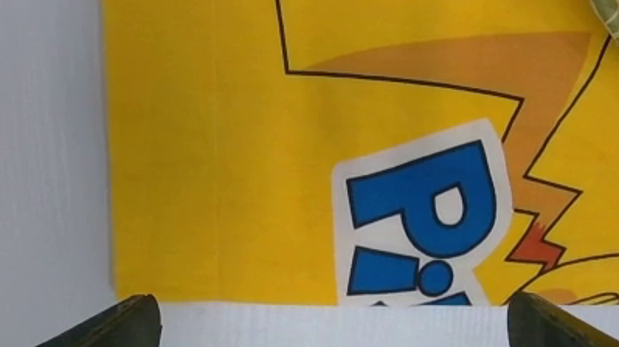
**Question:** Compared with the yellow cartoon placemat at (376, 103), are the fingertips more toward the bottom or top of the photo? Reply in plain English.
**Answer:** The fingertips are closer to the bottom edge than the yellow cartoon placemat at (376, 103).

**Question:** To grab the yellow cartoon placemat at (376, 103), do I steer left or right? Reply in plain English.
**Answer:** Relative to the gripper, the yellow cartoon placemat at (376, 103) is on the right.

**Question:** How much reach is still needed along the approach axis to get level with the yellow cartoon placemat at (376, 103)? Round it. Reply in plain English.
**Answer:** The remaining forward travel before the fingers are even with the yellow cartoon placemat at (376, 103) is 13 centimetres.

